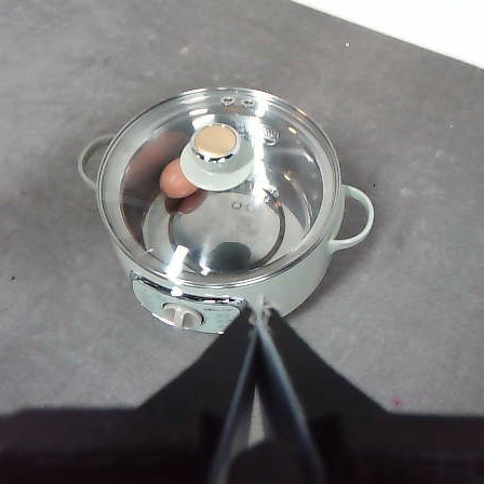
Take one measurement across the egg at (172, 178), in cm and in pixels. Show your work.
Physical size ≈ 4.0 cm
Edges: (165, 167), (185, 197)
Apparent size = √((185 − 165)² + (197 − 167)²) = 36 px
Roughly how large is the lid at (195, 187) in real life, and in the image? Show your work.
Physical size ≈ 23.5 cm
Edges: (98, 187), (338, 187)
Apparent size = 338 − 98 = 240 px
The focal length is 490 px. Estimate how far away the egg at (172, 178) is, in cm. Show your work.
Distance = focal length × physical size ÷ apparent size = 490 × 4.0 ÷ 36 = 54.4 cm
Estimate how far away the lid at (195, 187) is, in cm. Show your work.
Distance = focal length × physical size ÷ apparent size = 490 × 23.5 ÷ 240 = 48.0 cm
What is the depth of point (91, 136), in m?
0.68
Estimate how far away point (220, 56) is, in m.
0.77
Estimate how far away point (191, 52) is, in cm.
77.6
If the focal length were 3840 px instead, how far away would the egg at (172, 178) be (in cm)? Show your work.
Distance = focal length × physical size ÷ apparent size = 3840 × 4.0 ÷ 36 = 426.7 cm
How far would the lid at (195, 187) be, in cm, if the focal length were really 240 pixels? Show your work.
Distance = focal length × physical size ÷ apparent size = 240 × 23.5 ÷ 240 = 23.5 cm
